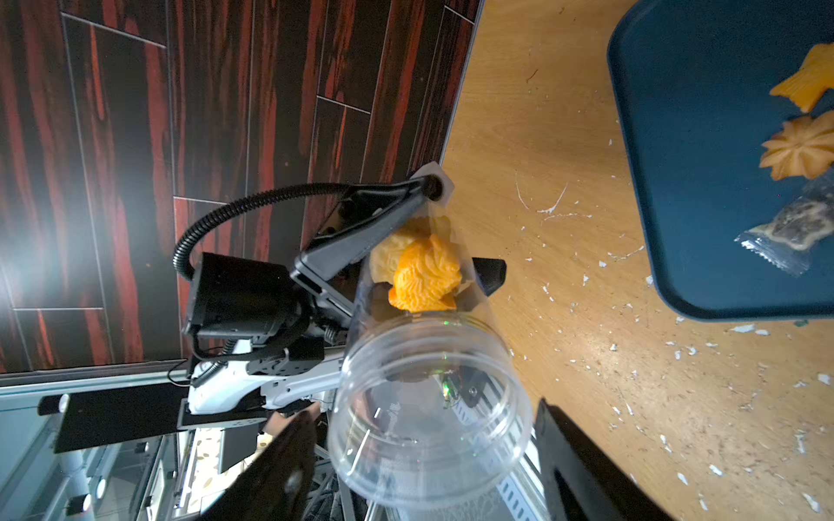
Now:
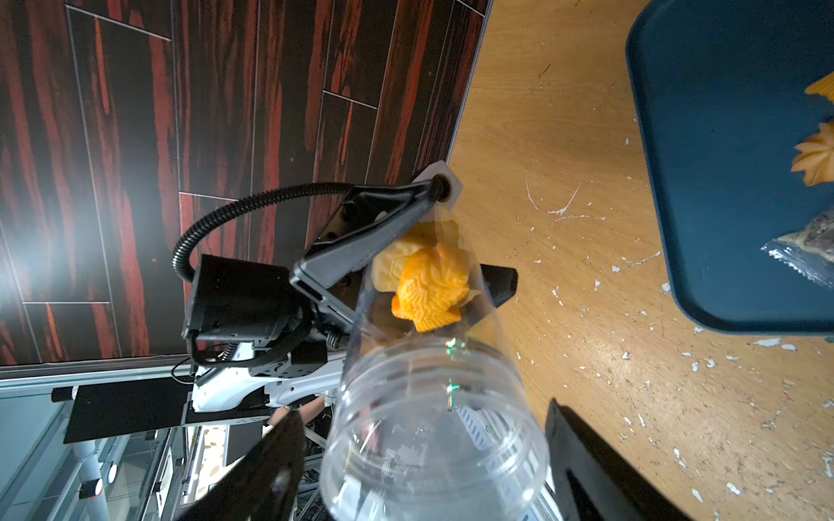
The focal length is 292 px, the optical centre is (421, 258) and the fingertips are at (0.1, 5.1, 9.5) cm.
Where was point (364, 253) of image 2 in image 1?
[362, 246]
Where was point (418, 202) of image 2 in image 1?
[413, 197]
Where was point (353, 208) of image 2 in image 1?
[350, 205]
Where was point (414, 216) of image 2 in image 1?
[409, 209]
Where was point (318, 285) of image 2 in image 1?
[318, 278]
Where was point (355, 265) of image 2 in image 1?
[353, 258]
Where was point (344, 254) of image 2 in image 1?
[343, 247]
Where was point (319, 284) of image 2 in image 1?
[319, 276]
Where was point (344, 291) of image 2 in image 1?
[343, 284]
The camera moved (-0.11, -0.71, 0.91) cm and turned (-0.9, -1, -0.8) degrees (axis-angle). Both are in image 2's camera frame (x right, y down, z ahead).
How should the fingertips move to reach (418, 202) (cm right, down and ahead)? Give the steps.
Match in image 1: (413, 197)
Lens distortion: small, but non-square pixels can throw off triangulation
Estimated depth ≈ 13.3 cm
Right of the camera ≈ -0.1 cm
Down from the camera ≈ -2.4 cm
Offset = (right, down, depth) − fingertips = (-0.1, -2.4, 13.3) − (0.1, 5.1, 9.5) = (-0.2, -7.5, 3.8) cm
If I closed now, would that point be between the fingertips? no
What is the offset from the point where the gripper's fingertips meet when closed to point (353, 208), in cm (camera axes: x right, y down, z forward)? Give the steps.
Match in image 1: (350, 205)
Lens distortion: small
Corrected for the turn = (350, 205) rotated by (0.9, 1, 0.8) degrees = (356, 200)
Disparity in y = 200 − 208 = -8 px, too small to triangulate
Estimated depth ≈ 16.4 cm
Right of the camera ≈ -3.9 cm
Down from the camera ≈ -2.6 cm
Offset = (right, down, depth) − fingertips = (-3.9, -2.6, 16.4) − (0.1, 5.1, 9.5) = (-4.0, -7.7, 6.9) cm
If I closed now, would that point be between the fingertips? no
